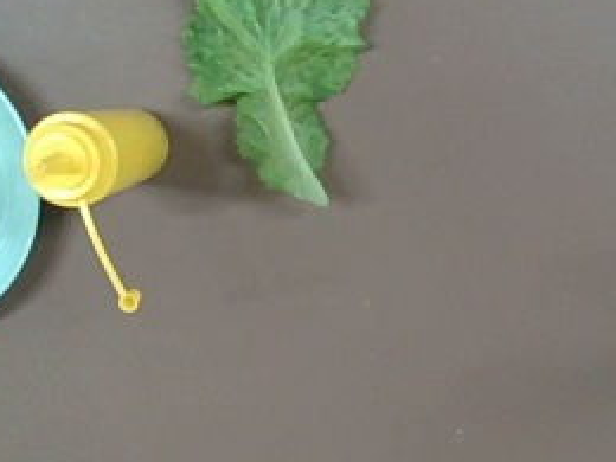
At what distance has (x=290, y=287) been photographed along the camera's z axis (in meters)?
0.61

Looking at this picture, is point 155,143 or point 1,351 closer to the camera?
point 155,143

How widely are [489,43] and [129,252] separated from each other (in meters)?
0.27

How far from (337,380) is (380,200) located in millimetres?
126

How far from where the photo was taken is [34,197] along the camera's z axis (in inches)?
23.20

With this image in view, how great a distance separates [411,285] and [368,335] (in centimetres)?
4.4

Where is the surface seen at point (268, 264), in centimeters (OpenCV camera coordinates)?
(-2.5, 2.2, 61.0)

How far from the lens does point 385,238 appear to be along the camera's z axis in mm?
603

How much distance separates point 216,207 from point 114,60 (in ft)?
0.37

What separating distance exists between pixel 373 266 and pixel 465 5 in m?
0.18

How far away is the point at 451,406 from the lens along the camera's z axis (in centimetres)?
61.9

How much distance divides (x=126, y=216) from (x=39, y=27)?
13.2 centimetres

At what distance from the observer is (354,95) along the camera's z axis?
0.59m

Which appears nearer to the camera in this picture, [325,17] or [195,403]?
[325,17]

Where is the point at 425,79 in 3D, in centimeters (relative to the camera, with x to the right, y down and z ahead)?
(7.5, -9.7, 58.5)

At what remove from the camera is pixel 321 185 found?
1.966 feet

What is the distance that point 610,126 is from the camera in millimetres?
583

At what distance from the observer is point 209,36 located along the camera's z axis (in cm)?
58.2

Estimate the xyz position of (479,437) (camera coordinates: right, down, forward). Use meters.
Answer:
(0.118, 0.141, 0.621)

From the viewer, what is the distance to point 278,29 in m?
0.57

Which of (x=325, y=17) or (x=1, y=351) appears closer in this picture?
(x=325, y=17)
